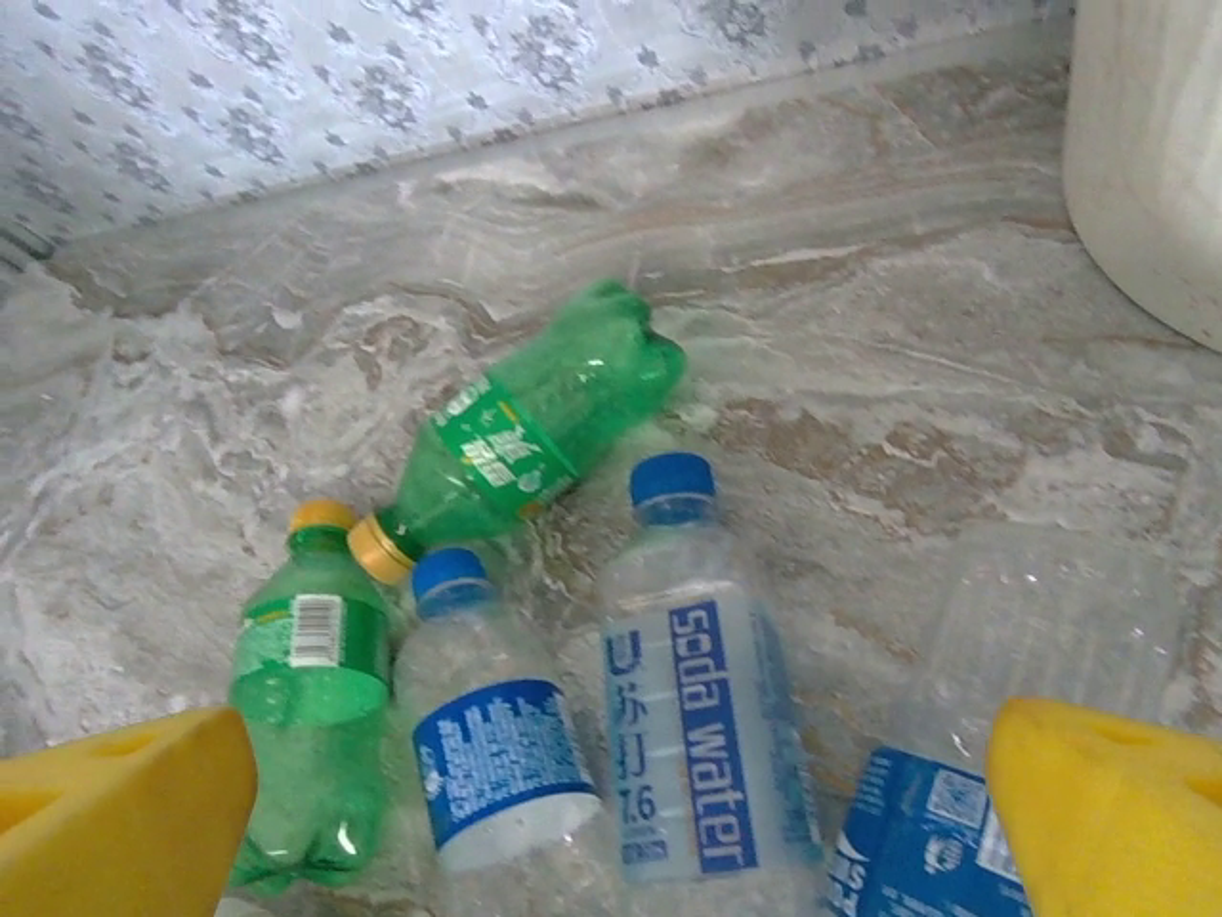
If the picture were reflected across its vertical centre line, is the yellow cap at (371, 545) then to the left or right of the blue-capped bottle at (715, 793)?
right
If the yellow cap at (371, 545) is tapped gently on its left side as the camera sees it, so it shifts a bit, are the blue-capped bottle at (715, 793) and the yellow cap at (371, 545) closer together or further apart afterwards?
closer together
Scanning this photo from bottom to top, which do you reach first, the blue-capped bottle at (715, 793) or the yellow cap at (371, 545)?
the blue-capped bottle
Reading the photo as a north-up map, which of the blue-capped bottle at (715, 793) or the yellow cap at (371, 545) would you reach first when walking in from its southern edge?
the blue-capped bottle
